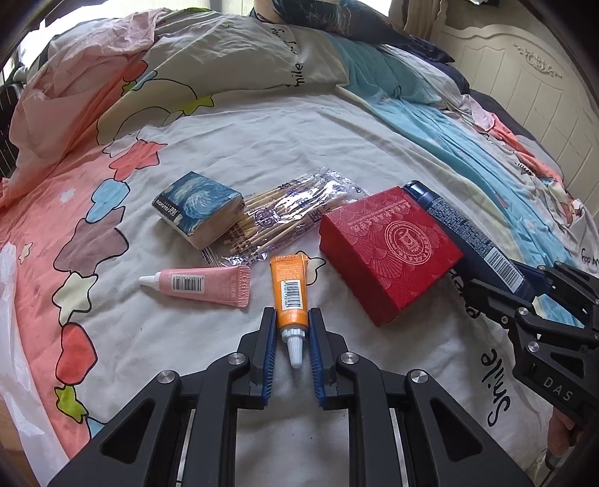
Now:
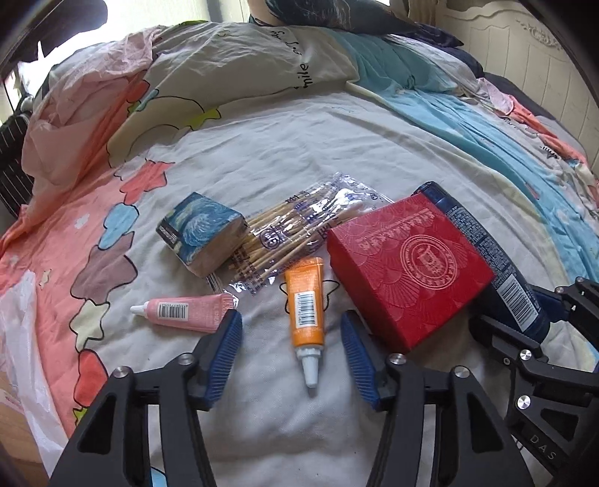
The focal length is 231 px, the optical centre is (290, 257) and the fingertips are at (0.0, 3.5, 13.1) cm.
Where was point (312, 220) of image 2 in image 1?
[303, 205]
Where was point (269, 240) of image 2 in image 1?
[264, 219]
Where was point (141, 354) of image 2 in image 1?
[133, 324]
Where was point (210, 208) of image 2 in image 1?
[210, 186]
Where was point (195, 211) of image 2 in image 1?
[195, 188]
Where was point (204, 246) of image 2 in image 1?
[207, 219]
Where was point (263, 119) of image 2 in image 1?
[255, 112]
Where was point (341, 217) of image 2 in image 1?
[329, 205]
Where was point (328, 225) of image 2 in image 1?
[318, 211]
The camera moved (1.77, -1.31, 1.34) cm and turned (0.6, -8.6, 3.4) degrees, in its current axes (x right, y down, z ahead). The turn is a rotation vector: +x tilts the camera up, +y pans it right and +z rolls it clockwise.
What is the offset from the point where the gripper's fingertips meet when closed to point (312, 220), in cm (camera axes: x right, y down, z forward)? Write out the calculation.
Same point in image 1: (303, 205)
Lens distortion: small
Without the rotation = (303, 205) rotated by (-0.6, 8.6, -3.4) degrees = (335, 205)
Shift in x = 335 - 312 = 23 px
Pixels from centre = 335 - 290 = 45 px
Depth = (focal length * move right - pixels from centre * move ahead) / shift = (231 * 1.77 - 45 * 1.34) / 23 = (408.87 - 60.3) / 23 = 348.57 / 23 = 15.2 cm
Right of the camera = (x - centre x) * depth / focal length = (312 - 290) * 15.2 / 231 = 1.4 cm
Down from the camera = (y - centre y) * depth / focal length = (220 - 257) * 15.2 / 231 = -2.4 cm
Offset = (right, down, depth) - fingertips = (1.4, -2.4, 15.2) - (0.0, 3.5, 13.1) = (1.4, -5.9, 2.1) cm
Between the fingers? no
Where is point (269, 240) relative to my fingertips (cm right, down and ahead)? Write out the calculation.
Same point in image 1: (264, 219)
Lens distortion: small
Without the rotation = (264, 219) rotated by (-0.6, 8.6, -3.4) degrees = (297, 222)
Shift in x = 297 - 269 = 28 px
Pixels from centre = 297 - 290 = 7 px
Depth = (focal length * move right - pixels from centre * move ahead) / shift = (231 * 1.77 - 7 * 1.34) / 28 = (408.87 - 9.38) / 28 = 399.49 / 28 = 14.3 cm
Right of the camera = (x - centre x) * depth / focal length = (269 - 290) * 14.3 / 231 = -1.3 cm
Down from the camera = (y - centre y) * depth / focal length = (240 - 257) * 14.3 / 231 = -1.1 cm
Offset = (right, down, depth) - fingertips = (-1.3, -1.1, 14.3) - (0.0, 3.5, 13.1) = (-1.3, -4.6, 1.2) cm
Between the fingers? no
